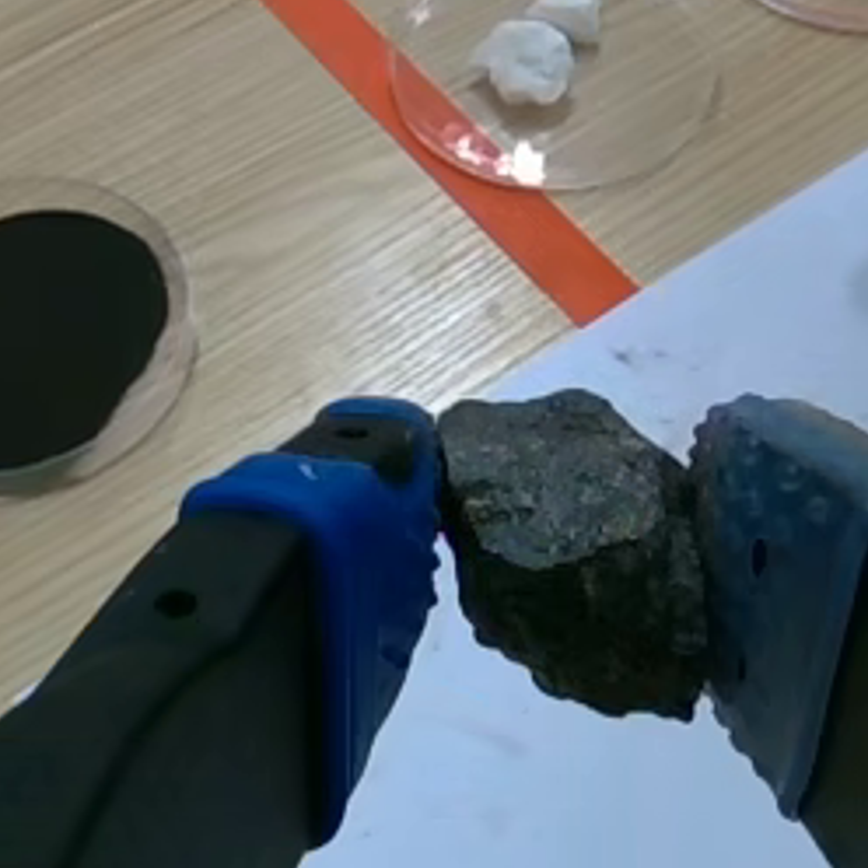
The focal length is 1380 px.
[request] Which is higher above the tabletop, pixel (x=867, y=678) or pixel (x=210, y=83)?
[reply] It's pixel (x=867, y=678).
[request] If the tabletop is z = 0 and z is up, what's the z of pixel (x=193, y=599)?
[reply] It's 0.180 meters up.
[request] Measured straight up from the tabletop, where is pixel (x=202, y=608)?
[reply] Its height is 0.181 meters.
